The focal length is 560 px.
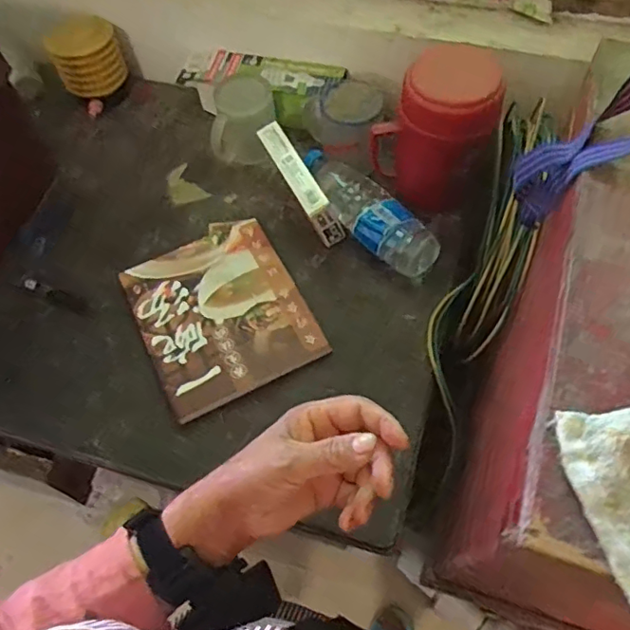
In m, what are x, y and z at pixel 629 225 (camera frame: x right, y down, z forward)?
(0.239, -0.068, 0.424)

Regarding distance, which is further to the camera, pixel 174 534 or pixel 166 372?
pixel 166 372

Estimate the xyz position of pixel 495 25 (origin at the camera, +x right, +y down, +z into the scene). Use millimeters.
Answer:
(228, -365, 703)

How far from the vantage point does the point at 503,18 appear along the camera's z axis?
0.708m

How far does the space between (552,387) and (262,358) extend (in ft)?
1.103

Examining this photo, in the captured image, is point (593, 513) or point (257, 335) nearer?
point (593, 513)

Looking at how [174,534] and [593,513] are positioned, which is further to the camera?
[174,534]

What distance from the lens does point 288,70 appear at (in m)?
0.775

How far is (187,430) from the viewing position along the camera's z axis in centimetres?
60.7

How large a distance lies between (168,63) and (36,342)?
54.8 cm

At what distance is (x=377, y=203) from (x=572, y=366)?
365 millimetres

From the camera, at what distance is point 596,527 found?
1.056 ft

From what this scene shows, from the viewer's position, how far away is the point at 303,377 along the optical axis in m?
0.630

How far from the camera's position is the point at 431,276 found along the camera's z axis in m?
0.683

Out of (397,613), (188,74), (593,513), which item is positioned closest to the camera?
(593,513)

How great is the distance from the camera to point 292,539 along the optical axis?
1.244m

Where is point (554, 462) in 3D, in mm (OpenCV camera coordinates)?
(148, 91, 343)

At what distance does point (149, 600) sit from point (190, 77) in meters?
0.693

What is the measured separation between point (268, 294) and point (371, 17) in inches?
16.30

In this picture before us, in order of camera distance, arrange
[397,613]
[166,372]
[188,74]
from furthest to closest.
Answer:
[397,613]
[188,74]
[166,372]

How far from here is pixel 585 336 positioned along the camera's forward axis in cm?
38.2

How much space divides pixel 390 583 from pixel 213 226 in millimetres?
922

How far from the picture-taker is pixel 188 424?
604 mm
